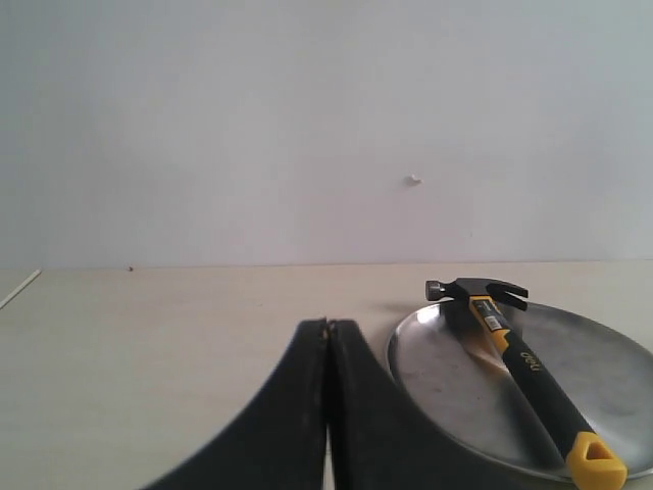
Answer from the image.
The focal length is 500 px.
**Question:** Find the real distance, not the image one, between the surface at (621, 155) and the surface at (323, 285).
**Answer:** About 426 mm

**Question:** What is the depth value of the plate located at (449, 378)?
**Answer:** About 472 mm

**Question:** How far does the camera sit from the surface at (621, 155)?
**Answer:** About 665 mm

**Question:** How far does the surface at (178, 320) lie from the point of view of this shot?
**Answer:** About 580 mm

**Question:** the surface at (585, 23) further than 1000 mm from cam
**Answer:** No

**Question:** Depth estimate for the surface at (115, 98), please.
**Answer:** About 617 mm

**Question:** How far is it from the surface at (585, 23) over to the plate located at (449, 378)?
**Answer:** About 441 mm

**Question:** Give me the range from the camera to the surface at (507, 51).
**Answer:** About 606 mm

